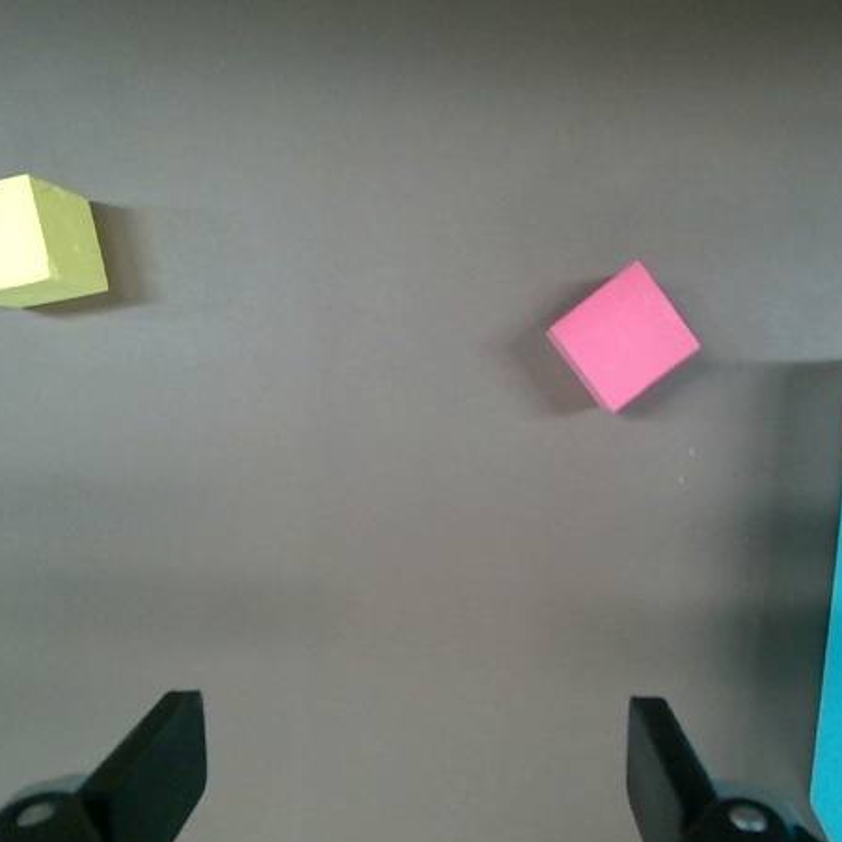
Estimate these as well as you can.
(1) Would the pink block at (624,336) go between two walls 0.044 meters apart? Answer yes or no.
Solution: no
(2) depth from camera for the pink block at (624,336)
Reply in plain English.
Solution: The distance from the camera to the pink block at (624,336) is 40 centimeters.
